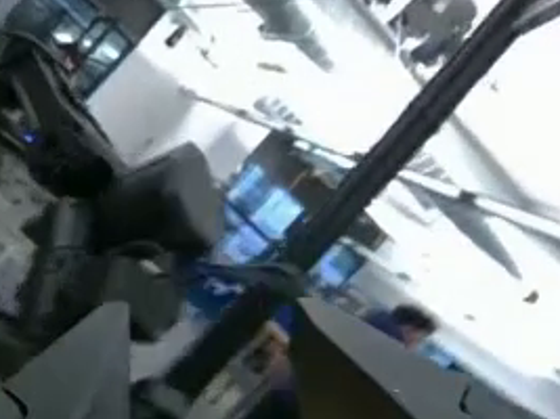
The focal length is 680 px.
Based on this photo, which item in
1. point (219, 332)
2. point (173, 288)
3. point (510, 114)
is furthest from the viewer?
point (510, 114)

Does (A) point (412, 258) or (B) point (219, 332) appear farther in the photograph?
(A) point (412, 258)

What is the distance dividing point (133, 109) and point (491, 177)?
8.518ft

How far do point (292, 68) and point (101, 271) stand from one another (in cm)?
488.7

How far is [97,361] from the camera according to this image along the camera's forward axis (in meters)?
0.08

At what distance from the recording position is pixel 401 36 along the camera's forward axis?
430.6 centimetres

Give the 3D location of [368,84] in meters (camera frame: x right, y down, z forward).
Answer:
(0.599, -0.895, 5.090)

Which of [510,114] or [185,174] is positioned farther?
[510,114]

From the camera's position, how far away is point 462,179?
16.668 ft

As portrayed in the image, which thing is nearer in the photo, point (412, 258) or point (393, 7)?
point (393, 7)

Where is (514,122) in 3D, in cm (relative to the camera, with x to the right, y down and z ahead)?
(149.5, -57.2, 483.3)

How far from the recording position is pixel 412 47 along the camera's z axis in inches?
169.24

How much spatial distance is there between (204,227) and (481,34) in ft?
1.61

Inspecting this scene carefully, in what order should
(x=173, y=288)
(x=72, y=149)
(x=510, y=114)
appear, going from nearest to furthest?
(x=173, y=288)
(x=72, y=149)
(x=510, y=114)

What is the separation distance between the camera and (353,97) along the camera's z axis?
512.7 centimetres

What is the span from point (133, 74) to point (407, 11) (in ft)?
6.35

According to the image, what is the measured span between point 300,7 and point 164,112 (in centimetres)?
122.5

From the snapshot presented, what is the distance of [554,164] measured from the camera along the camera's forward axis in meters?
4.87

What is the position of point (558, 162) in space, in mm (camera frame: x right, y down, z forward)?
(1752, -306, 4816)

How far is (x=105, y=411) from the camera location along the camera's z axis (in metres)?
0.08

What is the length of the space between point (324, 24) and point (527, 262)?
231.9 cm

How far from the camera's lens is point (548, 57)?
4157mm

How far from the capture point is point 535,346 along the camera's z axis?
5515 mm
